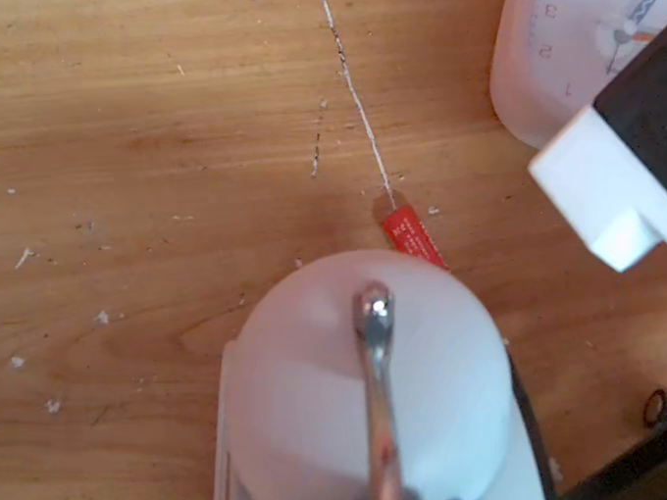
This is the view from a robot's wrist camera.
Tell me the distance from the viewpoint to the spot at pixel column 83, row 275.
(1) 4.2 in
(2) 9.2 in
2
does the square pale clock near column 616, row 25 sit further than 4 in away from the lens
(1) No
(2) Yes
2
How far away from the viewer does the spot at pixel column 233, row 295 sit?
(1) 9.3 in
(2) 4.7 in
1
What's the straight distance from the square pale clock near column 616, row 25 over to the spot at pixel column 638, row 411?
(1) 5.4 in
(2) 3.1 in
1
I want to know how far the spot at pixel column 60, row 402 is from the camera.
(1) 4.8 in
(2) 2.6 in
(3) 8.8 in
3
